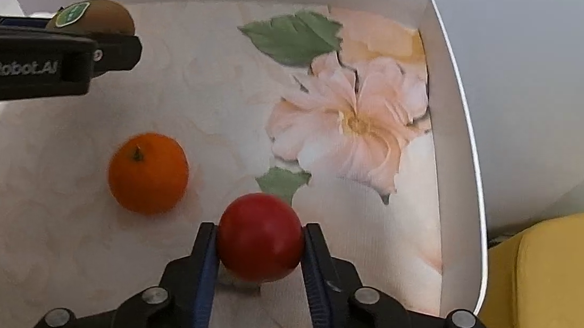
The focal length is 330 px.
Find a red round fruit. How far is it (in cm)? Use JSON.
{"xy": [260, 237], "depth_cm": 10.3}
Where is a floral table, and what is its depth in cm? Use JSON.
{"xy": [352, 119], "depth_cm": 17.3}
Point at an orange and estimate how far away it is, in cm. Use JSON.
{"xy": [149, 173], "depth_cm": 13.3}
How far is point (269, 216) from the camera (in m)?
0.106
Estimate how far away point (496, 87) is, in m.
0.319
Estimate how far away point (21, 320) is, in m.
0.119
